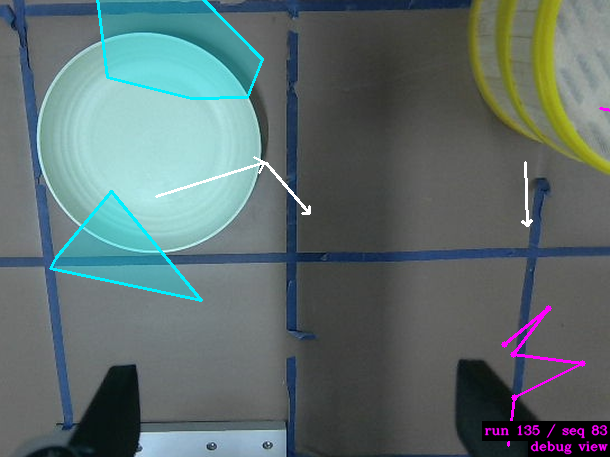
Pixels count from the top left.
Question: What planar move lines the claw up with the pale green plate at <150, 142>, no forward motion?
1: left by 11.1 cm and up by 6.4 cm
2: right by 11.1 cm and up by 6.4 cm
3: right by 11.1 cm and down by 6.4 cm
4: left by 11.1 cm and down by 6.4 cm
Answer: 1

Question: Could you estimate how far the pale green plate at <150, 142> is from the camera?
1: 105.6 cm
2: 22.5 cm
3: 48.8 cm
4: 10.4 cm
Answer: 3

